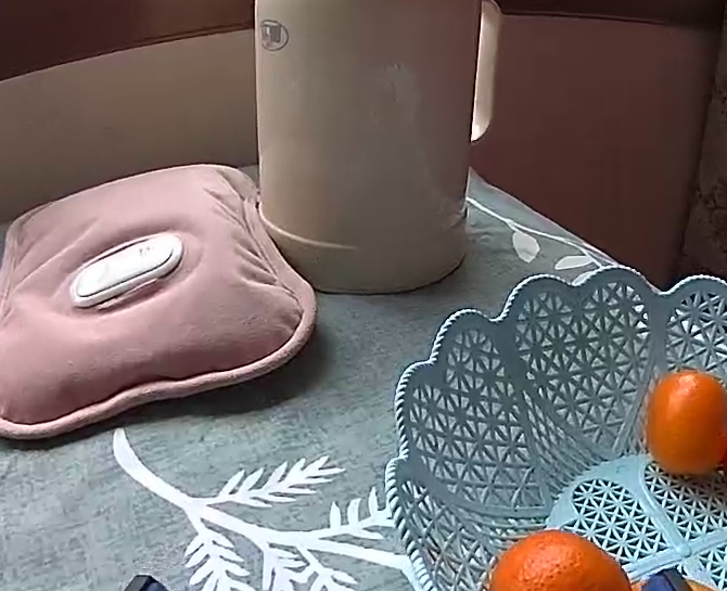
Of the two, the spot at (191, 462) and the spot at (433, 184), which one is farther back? spot at (433, 184)
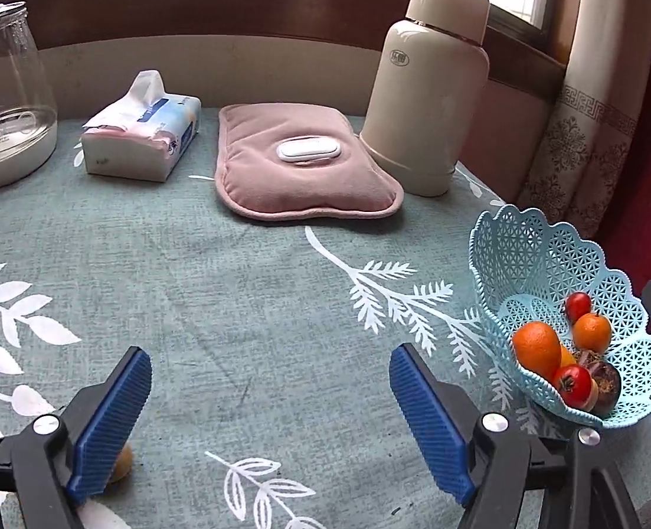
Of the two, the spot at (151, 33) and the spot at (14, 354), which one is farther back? spot at (151, 33)
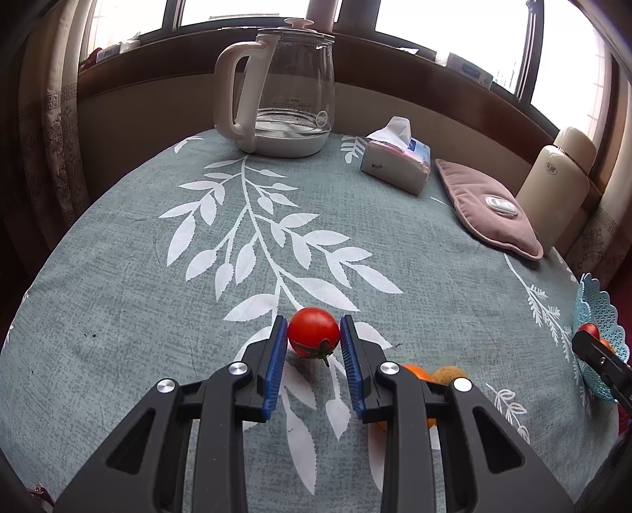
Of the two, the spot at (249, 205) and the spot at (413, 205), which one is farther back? spot at (413, 205)
